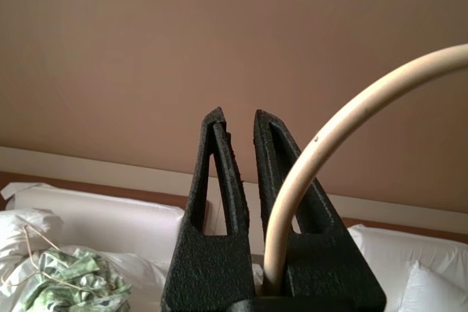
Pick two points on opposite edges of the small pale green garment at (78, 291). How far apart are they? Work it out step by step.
Actual span ≈ 26.0 cm
Edges: (36, 277), (128, 309)
Span in the image = √((128 - 36)² + (309 - 277)²) = 97 px
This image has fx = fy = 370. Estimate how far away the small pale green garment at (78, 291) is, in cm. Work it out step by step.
Depth = focal length · actual span / span in the image = 370 · 26.0 / 97 = 99.2 cm
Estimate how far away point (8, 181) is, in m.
1.550
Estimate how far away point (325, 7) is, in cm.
162.8
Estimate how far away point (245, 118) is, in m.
1.665
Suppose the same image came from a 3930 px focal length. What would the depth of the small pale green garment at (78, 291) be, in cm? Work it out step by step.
Depth = focal length · actual span / span in the image = 3930 · 26.0 / 97 = 1053.4 cm
